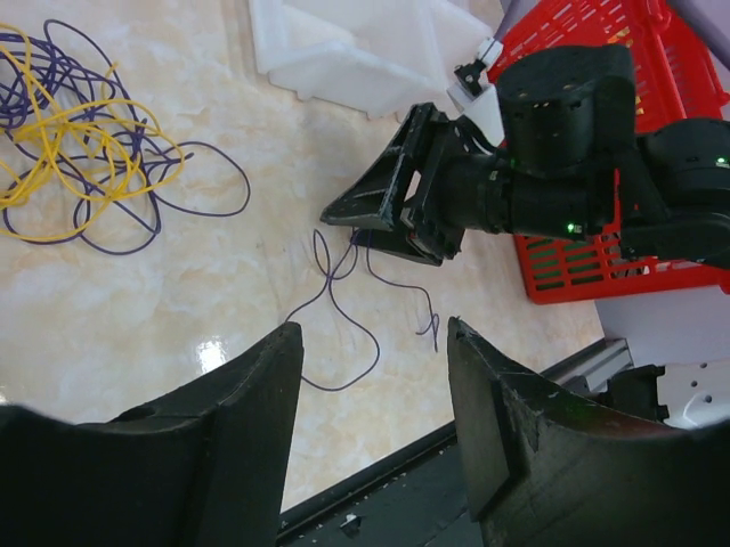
Q1. How much distance separates the camera from the point at (459, 511)?
A1. about 42.0 centimeters

Q2. What's the distance from my viewpoint to the point at (108, 217)?
A2. about 28.8 centimeters

Q3. Farther one, the point at (90, 158) or the point at (167, 462)?
A3. the point at (90, 158)

Q4. Tell me which of the point at (601, 197) and the point at (484, 267) is more distant from the lens.
A4. the point at (484, 267)

Q5. Depth of the point at (690, 106) from the viewer?
A5. about 68.8 centimeters

